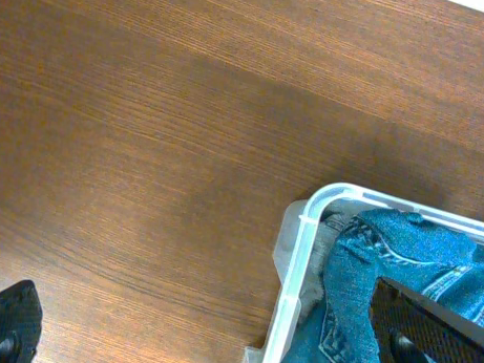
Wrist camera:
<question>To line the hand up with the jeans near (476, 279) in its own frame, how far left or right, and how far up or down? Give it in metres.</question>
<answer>right: 0.214 m and down: 0.119 m</answer>
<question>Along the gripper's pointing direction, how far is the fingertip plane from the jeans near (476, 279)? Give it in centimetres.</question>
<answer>13.5 cm</answer>
